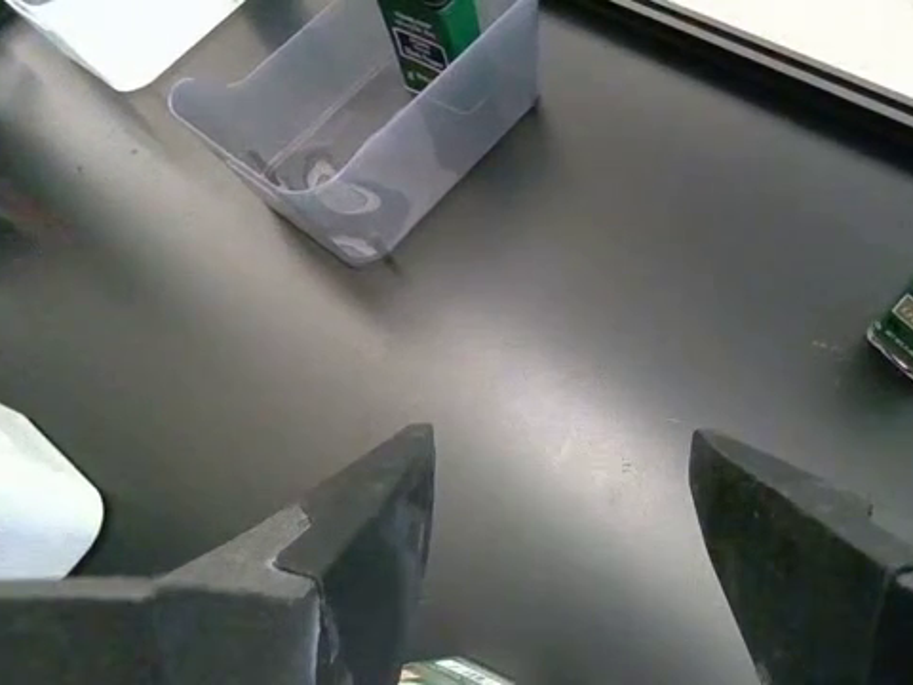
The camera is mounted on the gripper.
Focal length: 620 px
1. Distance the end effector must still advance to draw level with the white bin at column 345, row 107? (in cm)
37.4 cm
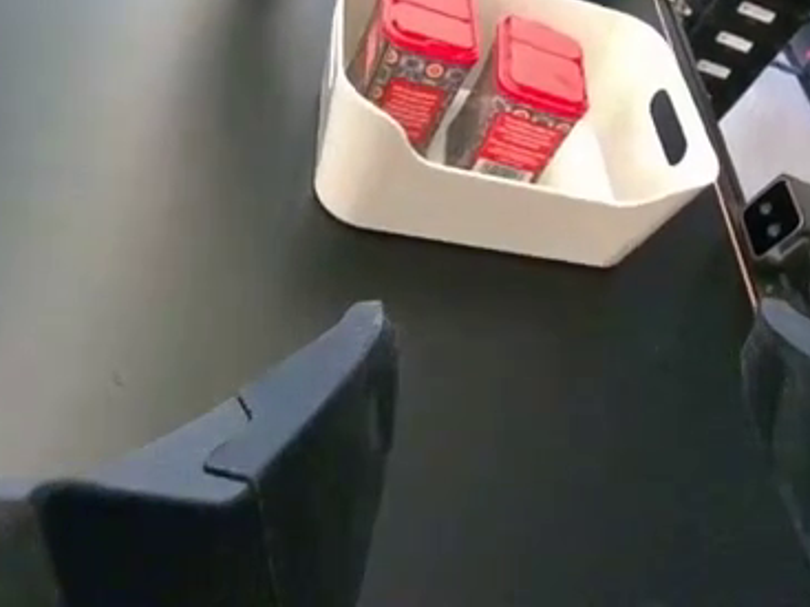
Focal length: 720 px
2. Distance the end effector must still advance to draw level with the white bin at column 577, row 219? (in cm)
25.0 cm
